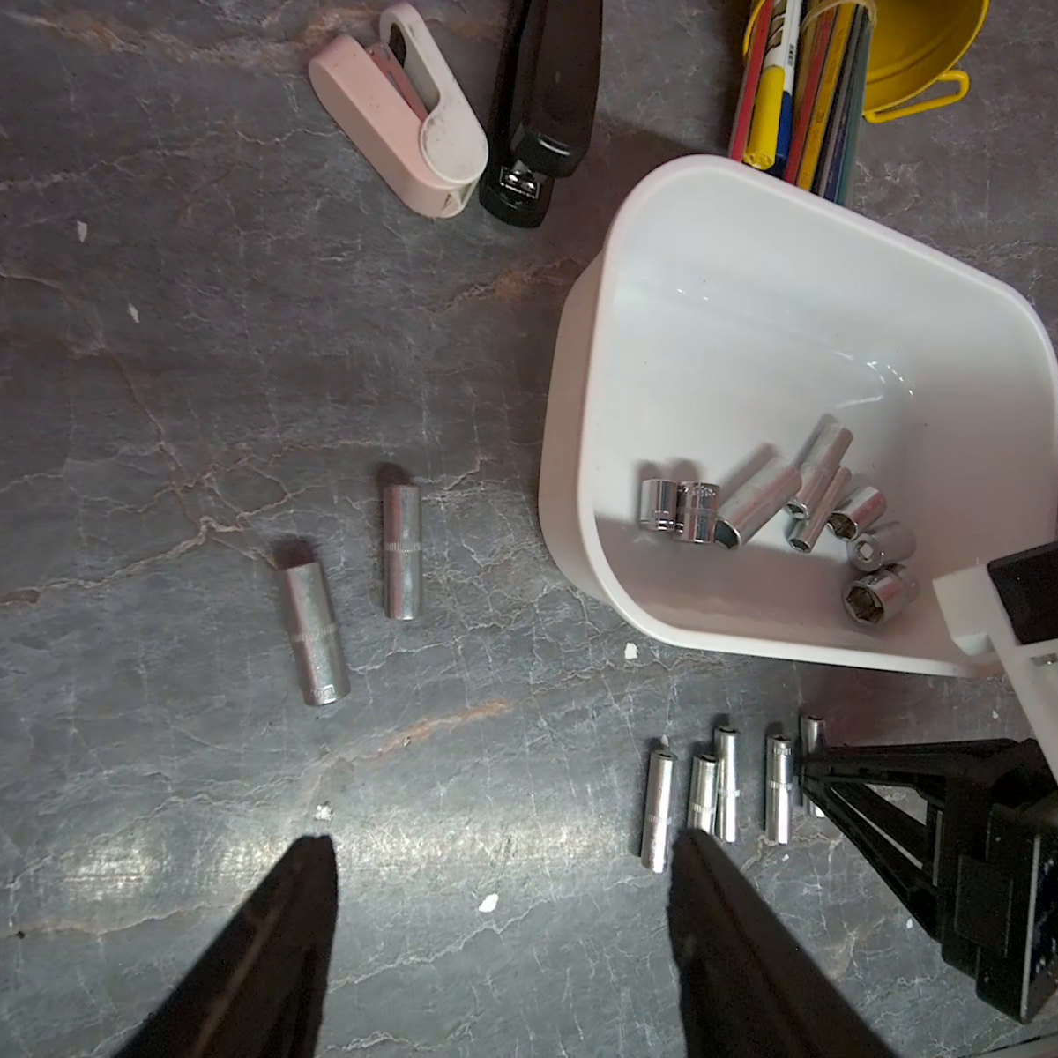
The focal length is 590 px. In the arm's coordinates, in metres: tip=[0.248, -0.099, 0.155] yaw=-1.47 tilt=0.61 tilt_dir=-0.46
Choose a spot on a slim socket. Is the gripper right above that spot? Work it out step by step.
Slim socket: pixel (404, 526)
Where the gripper would land: (370, 674)
Offset right in the picture ≈ 0.011 m
Offset up in the picture ≈ 0.054 m
Picture right, in the arm's axes = (cos(yaw), sin(yaw)) = (cos(-1.47), sin(-1.47)) = (0.101, -0.995)
Picture up, in the arm's axes = (-sin(yaw), cos(yaw)) = (0.995, 0.101)
Move = offset right × picture right + offset up × picture up = 0.011 × (0.101, -0.995) + 0.054 × (0.995, 0.101) = (0.055, -0.005) m
New position = tip + move = (0.248, -0.099) + (0.055, -0.005) = (0.303, -0.104) m
Length of the move = √(0.055² + (-0.005)²) = 0.055 m
Lined up (within 0.02 m)? 0.055 ≥ 0.02, so no
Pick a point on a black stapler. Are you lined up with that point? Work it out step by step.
Black stapler: pixel (550, 49)
Where the gripper would land: (370, 674)
Offset right in the picture ≈ 0.056 m
Offset up in the picture ≈ 0.216 m
Picture right, in the arm's axes = (cos(yaw), sin(yaw)) = (cos(-1.47), sin(-1.47)) = (0.101, -0.995)
Picture up, in the arm's axes = (-sin(yaw), cos(yaw)) = (0.995, 0.101)
Move = offset right × picture right + offset up × picture up = 0.056 × (0.101, -0.995) + 0.216 × (0.995, 0.101) = (0.221, -0.034) m
New position = tip + move = (0.248, -0.099) + (0.221, -0.034) = (0.469, -0.133) m
Length of the move = √(0.221² + (-0.034)²) = 0.224 m
Lined up (within 0.02 m)? 0.224 ≥ 0.02, so no
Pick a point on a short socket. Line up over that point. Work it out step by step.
Short socket: pixel (886, 545)
Where the gripper would land: (370, 674)
Offset right in the picture ≈ 0.265 m
Offset up in the picture ≈ 0.048 m
Picture right, in the arm's axes = (cos(yaw), sin(yaw)) = (cos(-1.47), sin(-1.47)) = (0.101, -0.995)
Picture up, in the arm's axes = (-sin(yaw), cos(yaw)) = (0.995, 0.101)
Move = offset right × picture right + offset up × picture up = 0.265 × (0.101, -0.995) + 0.048 × (0.995, 0.101) = (0.075, -0.259) m
New position = tip + move = (0.248, -0.099) + (0.075, -0.259) = (0.323, -0.358) m
Length of the move = √(0.075² + (-0.259)²) = 0.270 m
Lined up already (within 0.02 m)? 0.270 ≥ 0.02, so no
